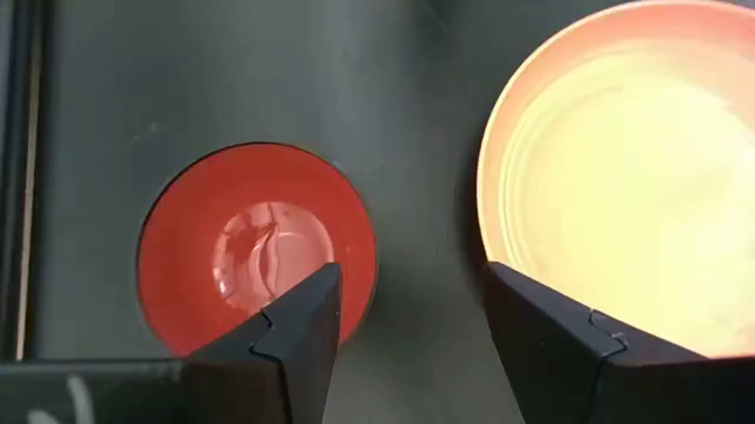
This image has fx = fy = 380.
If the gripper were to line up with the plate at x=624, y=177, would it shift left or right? right
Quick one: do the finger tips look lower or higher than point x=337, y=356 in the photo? higher
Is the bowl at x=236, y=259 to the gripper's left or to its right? left
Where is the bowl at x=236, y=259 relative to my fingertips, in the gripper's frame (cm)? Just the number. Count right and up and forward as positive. -8.9, -3.9, 9.1
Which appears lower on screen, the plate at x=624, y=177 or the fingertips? the fingertips
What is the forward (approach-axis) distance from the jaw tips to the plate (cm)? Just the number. 13.8
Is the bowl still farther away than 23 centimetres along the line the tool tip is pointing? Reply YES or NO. NO
